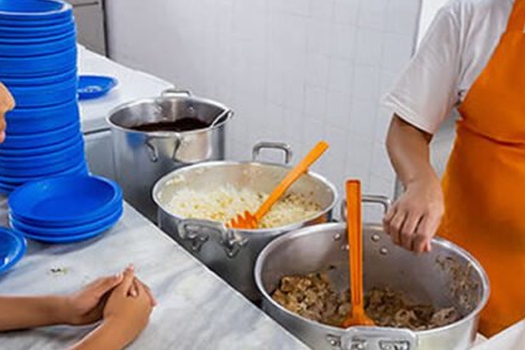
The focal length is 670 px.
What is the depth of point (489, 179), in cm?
124.7
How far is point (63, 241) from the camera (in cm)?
122.3
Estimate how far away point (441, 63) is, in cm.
127.7
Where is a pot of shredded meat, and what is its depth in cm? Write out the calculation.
Position in the image: (394, 302)
Edges: (256, 277), (476, 325)
Apparent size = √((476 - 256)² + (325 - 277)²) = 225 px
Physical size ≈ 36.6 cm
Distance = focal length × physical size / apparent size = 670 × 36.6 / 225 = 109.0 cm
